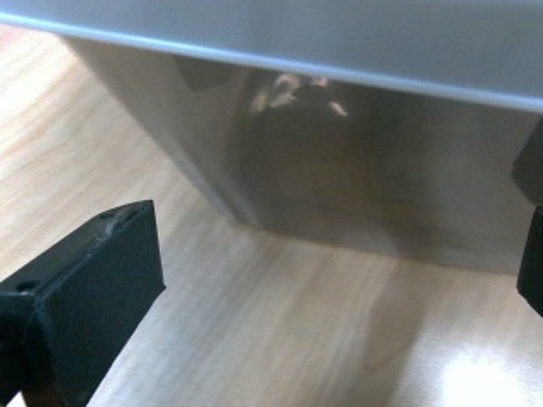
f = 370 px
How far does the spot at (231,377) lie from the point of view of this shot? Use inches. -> 5.5
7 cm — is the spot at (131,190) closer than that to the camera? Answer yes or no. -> no
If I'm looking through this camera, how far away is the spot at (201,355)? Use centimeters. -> 14.4
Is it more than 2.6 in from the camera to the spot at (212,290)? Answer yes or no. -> yes
